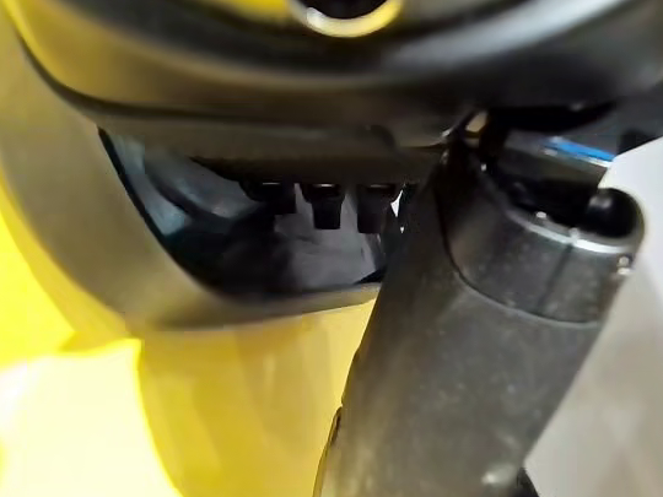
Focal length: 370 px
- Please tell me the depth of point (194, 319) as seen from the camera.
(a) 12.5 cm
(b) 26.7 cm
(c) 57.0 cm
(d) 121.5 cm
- a
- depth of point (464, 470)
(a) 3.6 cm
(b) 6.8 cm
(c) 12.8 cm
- b
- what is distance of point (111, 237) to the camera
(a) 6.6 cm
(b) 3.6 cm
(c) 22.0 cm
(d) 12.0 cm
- d
